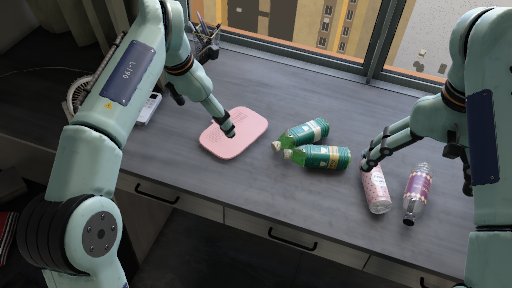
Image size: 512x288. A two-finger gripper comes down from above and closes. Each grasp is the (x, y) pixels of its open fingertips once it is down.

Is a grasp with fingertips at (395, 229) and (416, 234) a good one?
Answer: No

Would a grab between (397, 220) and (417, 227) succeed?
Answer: Yes

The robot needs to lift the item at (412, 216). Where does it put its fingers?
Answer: [[399, 217], [416, 227]]

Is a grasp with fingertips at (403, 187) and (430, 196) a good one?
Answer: Yes

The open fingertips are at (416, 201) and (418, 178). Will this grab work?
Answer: No

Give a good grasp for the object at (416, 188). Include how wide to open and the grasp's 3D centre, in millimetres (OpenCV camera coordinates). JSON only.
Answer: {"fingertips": [[403, 185], [431, 196]], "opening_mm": 83, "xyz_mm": [469, 136, 1194]}

